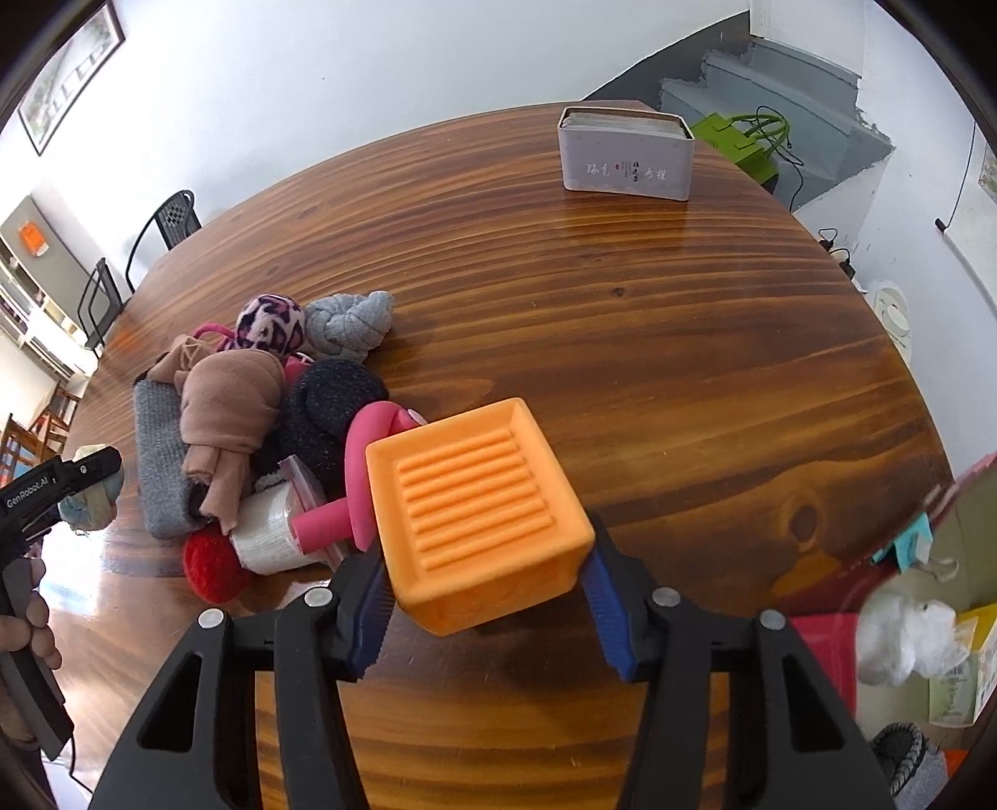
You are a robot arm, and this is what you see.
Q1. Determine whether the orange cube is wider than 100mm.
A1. no

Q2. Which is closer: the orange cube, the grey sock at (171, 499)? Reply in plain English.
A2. The orange cube.

